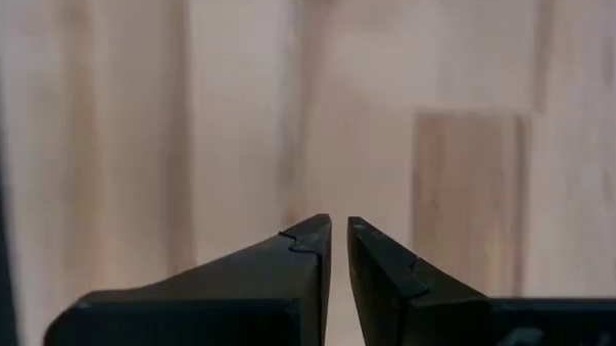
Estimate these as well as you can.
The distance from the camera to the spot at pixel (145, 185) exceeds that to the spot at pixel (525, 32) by 29 millimetres.
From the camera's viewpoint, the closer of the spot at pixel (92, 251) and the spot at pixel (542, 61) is the spot at pixel (542, 61).
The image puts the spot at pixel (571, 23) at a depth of 105 millimetres.
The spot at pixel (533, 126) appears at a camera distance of 110 millimetres.
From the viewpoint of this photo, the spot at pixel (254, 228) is 131 millimetres away.
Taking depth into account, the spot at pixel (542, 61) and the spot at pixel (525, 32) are 11 millimetres apart.
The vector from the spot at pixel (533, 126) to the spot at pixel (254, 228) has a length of 105 millimetres.
